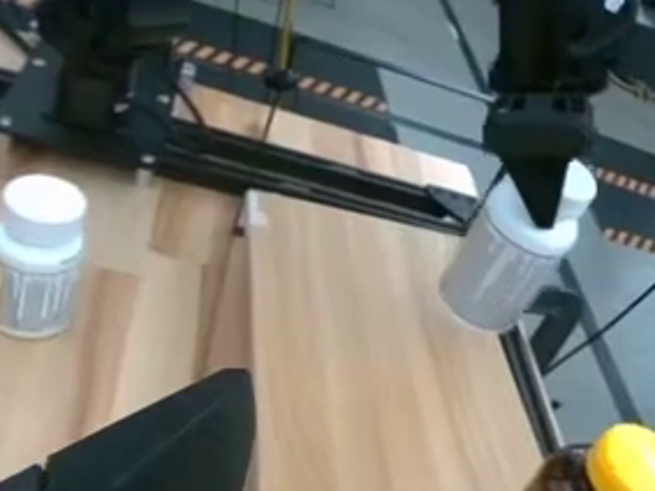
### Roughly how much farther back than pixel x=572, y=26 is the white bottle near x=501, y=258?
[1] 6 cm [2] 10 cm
2

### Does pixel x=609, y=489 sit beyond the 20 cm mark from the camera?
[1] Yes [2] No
1

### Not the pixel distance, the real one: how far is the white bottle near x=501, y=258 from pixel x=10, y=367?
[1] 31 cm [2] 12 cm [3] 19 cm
1

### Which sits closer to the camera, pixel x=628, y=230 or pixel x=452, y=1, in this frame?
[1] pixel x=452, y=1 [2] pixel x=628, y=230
2

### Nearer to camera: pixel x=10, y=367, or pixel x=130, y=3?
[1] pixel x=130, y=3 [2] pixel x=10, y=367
2

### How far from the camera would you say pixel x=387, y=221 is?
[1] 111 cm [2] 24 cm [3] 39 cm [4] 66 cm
4

